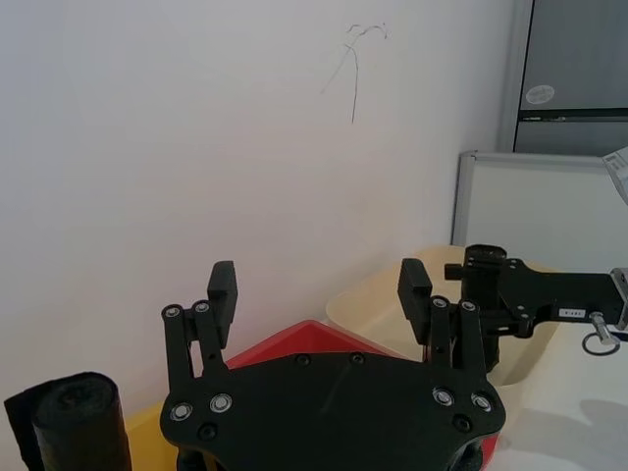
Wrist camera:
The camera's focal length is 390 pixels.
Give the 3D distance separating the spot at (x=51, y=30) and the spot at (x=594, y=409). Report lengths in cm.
Best guess: 72.8 cm.
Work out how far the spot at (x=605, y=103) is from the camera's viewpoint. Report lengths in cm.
About 106.1 cm.
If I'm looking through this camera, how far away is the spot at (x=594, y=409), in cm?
Close to 51.6 cm.
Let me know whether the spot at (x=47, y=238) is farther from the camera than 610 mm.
No
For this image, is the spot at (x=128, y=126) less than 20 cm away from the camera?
No
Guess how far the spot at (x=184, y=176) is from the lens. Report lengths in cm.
I'd estimate 39.1 cm.
